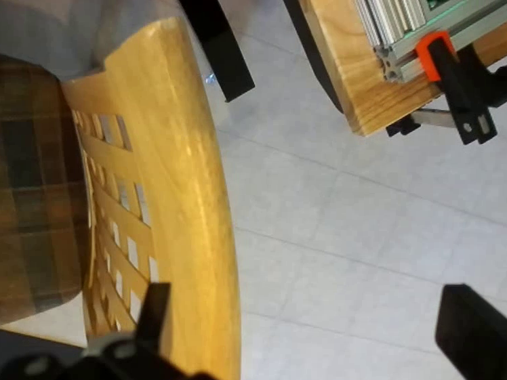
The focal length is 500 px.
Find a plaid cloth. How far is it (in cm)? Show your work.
Position in the image: (25, 244)
Edges: (19, 318), (32, 64)
Apparent size = √((32 - 19)² + (318 - 64)²) = 254 px
Real size ≈ 40.6 cm
Distance from the camera = focal length × real size / apparent size = 500 × 40.6 / 254 = 79.9 cm
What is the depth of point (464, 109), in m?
0.44
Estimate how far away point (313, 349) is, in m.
1.51
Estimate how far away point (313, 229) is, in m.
1.39
